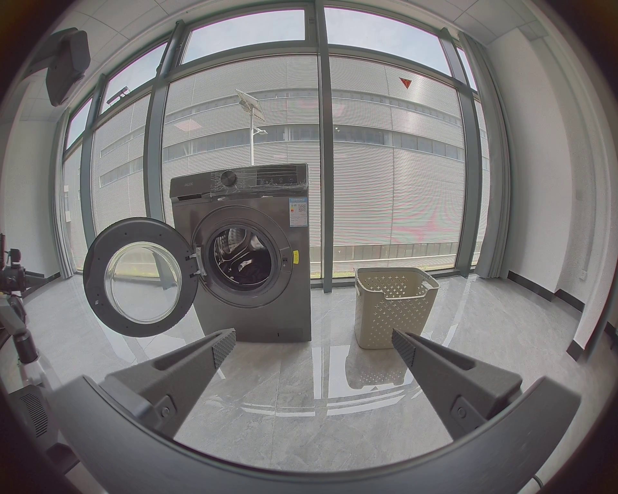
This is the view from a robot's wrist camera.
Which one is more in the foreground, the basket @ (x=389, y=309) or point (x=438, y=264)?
The basket @ (x=389, y=309), it seems.

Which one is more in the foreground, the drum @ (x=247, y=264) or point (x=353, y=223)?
The drum @ (x=247, y=264), it seems.

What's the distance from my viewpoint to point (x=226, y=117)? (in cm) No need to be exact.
The camera is 103 cm from point (x=226, y=117).

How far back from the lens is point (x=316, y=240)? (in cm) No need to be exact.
Roughly 128 cm from the viewpoint.

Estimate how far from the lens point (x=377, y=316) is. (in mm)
I'd estimate 661 mm.

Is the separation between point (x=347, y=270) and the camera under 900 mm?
nope

